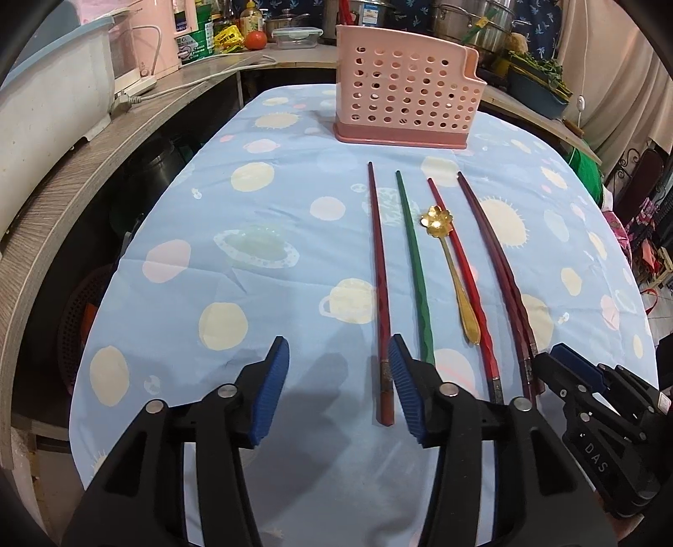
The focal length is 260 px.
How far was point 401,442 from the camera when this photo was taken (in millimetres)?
122

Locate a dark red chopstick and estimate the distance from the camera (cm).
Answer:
(378, 274), 18.2 cm

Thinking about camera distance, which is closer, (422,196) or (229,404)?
(229,404)

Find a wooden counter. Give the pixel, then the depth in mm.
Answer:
(139, 139), 198 mm

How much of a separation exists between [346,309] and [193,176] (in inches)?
8.82

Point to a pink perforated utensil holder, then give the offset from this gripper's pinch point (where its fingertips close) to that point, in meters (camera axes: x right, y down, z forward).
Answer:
(406,97), offset (0.078, -0.233, 0.105)

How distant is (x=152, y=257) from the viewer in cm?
18.2

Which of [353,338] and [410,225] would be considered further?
[410,225]

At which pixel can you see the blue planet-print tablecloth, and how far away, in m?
[261, 294], 0.170 m

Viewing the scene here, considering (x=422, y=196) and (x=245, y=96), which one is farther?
(x=245, y=96)

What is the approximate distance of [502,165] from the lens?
0.29m

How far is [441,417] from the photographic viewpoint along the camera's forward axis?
0.07 meters

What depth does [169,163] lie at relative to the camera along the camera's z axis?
0.41 m

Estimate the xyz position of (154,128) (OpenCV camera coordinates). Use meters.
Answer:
(-0.221, -0.174, 0.217)

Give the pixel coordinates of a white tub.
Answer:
(50,97)

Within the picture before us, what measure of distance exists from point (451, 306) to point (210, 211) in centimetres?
21.6

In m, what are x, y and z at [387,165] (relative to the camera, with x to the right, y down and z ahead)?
(0.053, -0.115, 0.258)

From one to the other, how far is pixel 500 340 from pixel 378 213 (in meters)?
0.14

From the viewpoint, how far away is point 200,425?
5.7 centimetres

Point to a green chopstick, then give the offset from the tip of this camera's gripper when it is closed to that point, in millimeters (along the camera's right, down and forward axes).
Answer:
[414, 269], offset (58, -37, 55)

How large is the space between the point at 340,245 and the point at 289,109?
0.29 meters

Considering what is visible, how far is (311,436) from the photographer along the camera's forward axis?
0.12 m

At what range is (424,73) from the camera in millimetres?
209
